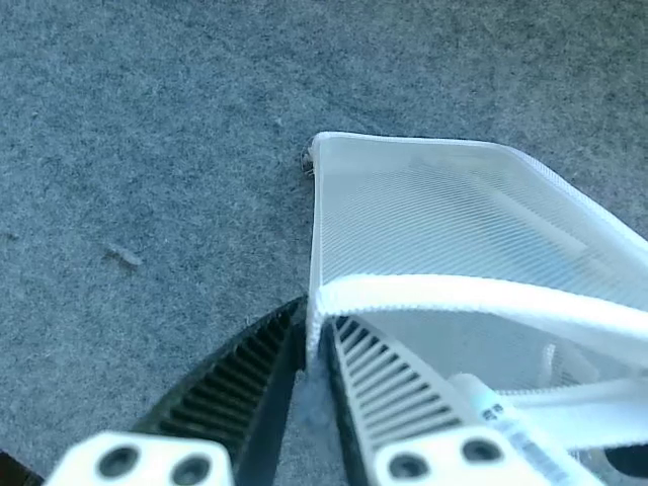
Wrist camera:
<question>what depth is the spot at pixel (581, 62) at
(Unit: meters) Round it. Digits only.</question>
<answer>0.30</answer>
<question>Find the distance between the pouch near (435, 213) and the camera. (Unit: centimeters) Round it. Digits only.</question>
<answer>27</answer>
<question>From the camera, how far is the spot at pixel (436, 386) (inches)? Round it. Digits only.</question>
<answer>4</answer>
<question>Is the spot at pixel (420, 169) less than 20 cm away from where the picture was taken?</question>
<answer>no</answer>
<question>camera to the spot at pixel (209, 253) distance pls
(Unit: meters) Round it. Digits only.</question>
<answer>0.30</answer>
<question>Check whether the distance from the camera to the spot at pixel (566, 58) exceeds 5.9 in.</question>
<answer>yes</answer>
